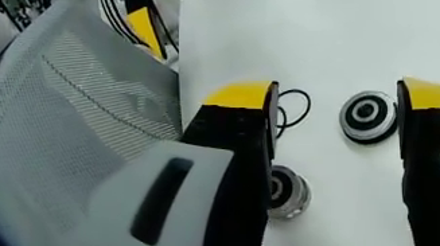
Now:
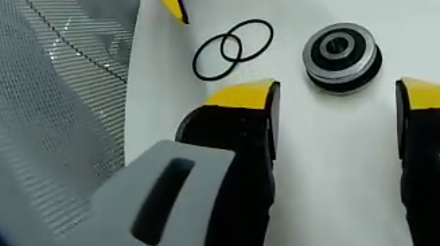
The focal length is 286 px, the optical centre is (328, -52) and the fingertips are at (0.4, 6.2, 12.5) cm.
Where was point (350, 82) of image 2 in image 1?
[377, 137]
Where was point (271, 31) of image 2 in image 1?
[308, 99]
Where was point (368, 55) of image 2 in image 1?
[389, 115]
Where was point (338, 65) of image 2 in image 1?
[367, 125]
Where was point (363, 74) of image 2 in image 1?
[388, 130]
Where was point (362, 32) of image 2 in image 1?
[384, 97]
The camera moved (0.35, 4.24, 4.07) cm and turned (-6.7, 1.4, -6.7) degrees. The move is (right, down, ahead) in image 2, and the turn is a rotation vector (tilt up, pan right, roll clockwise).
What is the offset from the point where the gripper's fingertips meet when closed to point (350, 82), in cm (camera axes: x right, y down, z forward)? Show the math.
Match in image 1: (377, 137)
Lens distortion: too large to triangulate
Depth by eye ≈ 14.0 cm
Right of the camera ≈ 1.1 cm
Down from the camera ≈ 7.2 cm
Offset = (right, down, depth) − fingertips = (1.1, 7.2, 14.0) − (0.4, 6.2, 12.5) = (0.7, 1.0, 1.5) cm
If I closed now, would that point be between the fingertips? maybe
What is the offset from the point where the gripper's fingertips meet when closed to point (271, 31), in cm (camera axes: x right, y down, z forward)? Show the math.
Match in image 1: (308, 99)
Lens distortion: too large to triangulate
Depth by eye ≈ 20.5 cm
Right of the camera ≈ -4.3 cm
Down from the camera ≈ 6.3 cm
Offset = (right, down, depth) − fingertips = (-4.3, 6.3, 20.5) − (0.4, 6.2, 12.5) = (-4.7, 0.1, 8.0) cm
If I closed now, would that point be between the fingertips? no
